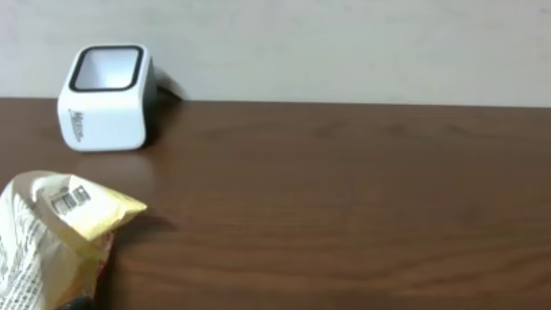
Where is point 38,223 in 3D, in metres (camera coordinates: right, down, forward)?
(-0.140, 0.041, 0.275)

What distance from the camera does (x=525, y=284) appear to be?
0.979ft

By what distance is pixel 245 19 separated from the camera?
0.558 meters

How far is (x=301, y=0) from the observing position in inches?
21.14

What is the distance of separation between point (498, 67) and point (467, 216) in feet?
0.876

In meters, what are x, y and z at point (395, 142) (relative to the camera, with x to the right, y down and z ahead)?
(0.137, -0.015, 0.493)

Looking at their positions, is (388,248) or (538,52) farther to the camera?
(538,52)

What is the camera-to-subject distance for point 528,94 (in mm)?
552

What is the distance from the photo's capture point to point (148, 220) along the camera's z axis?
39.1 centimetres

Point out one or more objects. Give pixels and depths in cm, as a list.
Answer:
- scanner (105, 99): 47.5 cm
- bag (23, 267): 24.6 cm

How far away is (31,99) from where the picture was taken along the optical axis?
0.642 m

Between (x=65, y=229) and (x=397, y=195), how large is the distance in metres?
0.271

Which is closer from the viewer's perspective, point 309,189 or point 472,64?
point 309,189

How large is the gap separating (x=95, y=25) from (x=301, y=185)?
0.357 meters

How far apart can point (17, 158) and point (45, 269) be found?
29.5 cm

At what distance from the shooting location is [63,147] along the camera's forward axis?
0.514 metres

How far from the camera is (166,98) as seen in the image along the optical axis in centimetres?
62.3

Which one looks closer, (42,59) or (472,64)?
(472,64)
